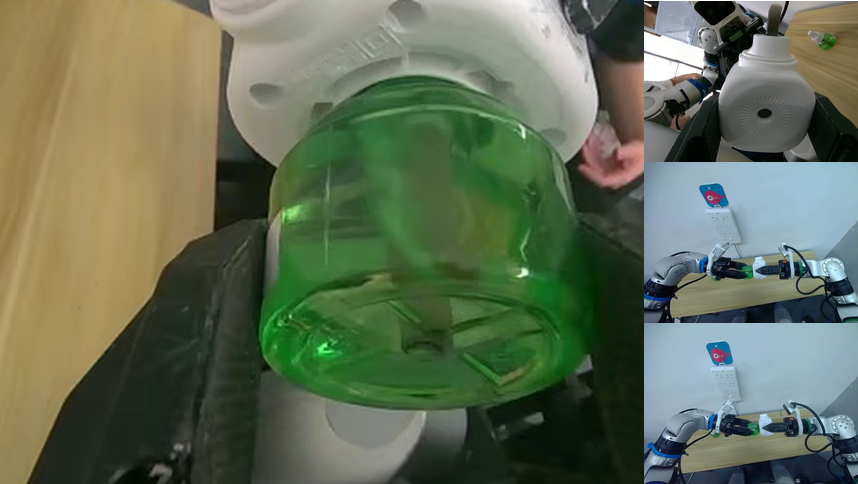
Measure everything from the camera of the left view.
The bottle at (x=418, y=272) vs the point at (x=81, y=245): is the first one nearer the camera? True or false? true
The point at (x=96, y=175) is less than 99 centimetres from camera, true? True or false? true
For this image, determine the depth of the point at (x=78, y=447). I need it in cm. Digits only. 6.3
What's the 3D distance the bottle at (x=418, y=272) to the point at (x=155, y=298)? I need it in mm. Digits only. 29
